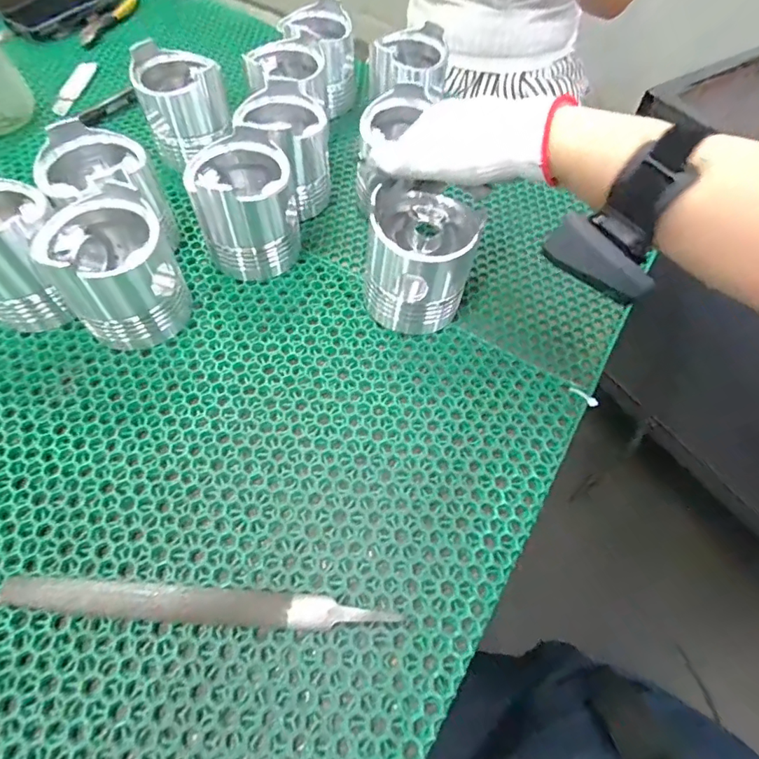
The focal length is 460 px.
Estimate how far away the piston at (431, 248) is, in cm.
39.0
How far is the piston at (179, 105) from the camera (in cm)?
49.0
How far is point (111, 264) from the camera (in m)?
0.324
